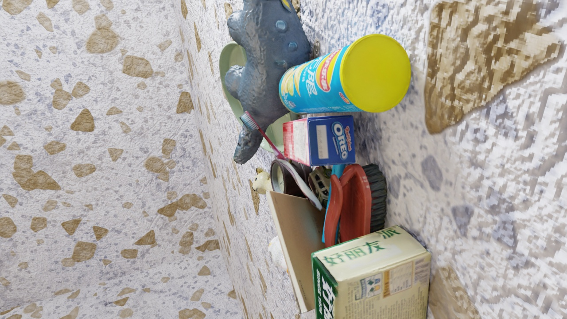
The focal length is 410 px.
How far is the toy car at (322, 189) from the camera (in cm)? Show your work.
Edge pixels: (328, 168), (323, 208)
Physical size ≈ 6.2 cm
Size in the image = √((328 − 323)² + (208 − 168)²) = 40 px
Distance from the camera = focal length × physical size ÷ size in the image = 410 × 6.2 ÷ 40 = 63.5 cm
